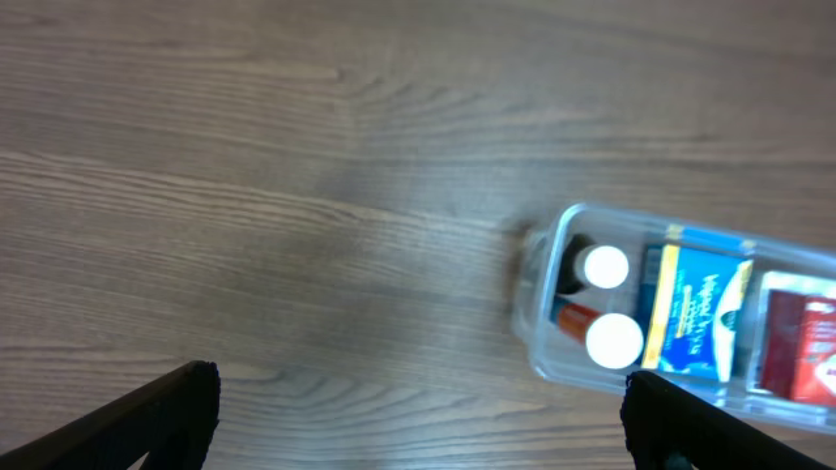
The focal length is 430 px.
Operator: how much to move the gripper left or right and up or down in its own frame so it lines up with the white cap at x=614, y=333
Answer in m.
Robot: right 0.122 m, then down 0.098 m
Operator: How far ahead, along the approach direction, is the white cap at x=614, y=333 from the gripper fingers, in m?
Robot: 0.139 m
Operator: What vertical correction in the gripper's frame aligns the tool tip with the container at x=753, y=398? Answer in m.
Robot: down 0.204 m
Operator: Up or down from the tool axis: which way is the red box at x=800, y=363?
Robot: down
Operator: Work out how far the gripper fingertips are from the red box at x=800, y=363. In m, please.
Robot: 0.388 m
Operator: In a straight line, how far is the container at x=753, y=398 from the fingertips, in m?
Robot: 0.392 m
